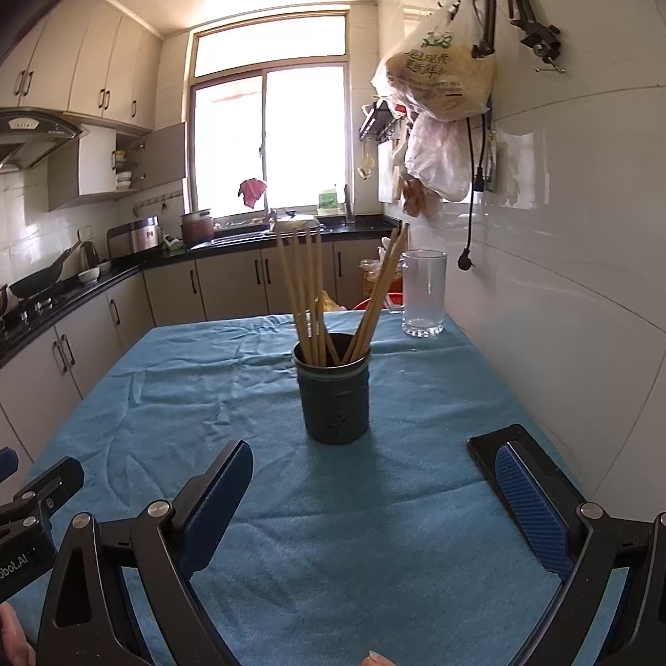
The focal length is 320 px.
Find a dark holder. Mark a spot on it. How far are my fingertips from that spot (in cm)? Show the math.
Where the fingertips would meet: pixel (376, 441), depth: about 12.9 cm
Dark holder: pixel (332, 394), depth: about 30.2 cm
Forward = object depth - fingertip depth = 30.2 - 12.9 = 17.3 cm
Right of the fingertips: about -4.1 cm
Down from the fingertips: about 0.2 cm
Distance = sqrt(forward^2 + right^2 + down^2) = sqrt(17.3^2 + (-4.1)^2 + 0.2^2) = 17.8 cm
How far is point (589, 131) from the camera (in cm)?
28.0
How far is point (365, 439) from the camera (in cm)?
34.5
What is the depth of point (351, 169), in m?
1.750
